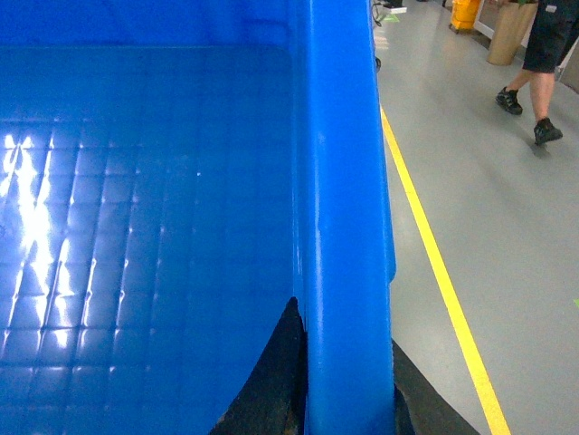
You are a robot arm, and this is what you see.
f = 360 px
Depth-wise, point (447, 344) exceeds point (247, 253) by 94.1 cm.
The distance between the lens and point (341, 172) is 7.7 cm.
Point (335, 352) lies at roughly 6.8 cm from the camera.
